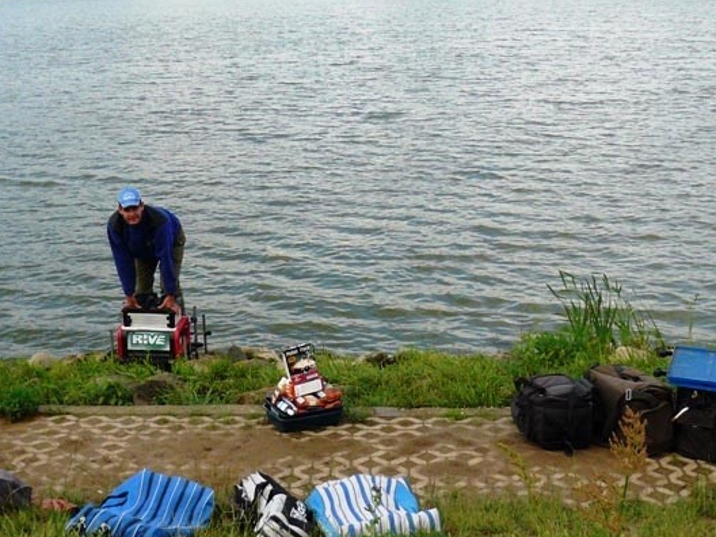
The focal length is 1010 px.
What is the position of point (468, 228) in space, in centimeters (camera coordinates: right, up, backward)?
(243, 88, -2224)

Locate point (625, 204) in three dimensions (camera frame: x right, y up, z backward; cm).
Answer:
(633, 153, -2398)

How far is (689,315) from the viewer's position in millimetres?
17098

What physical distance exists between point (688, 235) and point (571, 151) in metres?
9.49

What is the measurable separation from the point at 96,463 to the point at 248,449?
1.38 metres

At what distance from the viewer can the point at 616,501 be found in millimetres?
6674

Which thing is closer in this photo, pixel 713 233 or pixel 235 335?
pixel 235 335

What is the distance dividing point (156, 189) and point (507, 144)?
37.9ft

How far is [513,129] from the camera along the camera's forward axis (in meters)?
34.6

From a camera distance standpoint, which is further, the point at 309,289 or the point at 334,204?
the point at 334,204

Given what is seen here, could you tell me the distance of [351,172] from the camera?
2822 cm

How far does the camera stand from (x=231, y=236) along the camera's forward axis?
22163 mm

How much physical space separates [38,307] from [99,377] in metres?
7.43

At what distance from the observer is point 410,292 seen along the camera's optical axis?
18417mm

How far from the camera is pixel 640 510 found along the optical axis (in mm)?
7466

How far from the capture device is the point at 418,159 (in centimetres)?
2987

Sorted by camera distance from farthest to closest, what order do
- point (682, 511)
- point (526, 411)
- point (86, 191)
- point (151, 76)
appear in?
point (151, 76) → point (86, 191) → point (526, 411) → point (682, 511)

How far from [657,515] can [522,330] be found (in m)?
9.47

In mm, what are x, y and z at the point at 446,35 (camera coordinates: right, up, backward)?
(6833, 17921, -77518)

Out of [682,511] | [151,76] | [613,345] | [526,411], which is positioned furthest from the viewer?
[151,76]

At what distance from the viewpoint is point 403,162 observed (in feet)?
97.0

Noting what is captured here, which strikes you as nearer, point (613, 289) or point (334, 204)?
point (613, 289)

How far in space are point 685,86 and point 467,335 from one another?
3160 centimetres
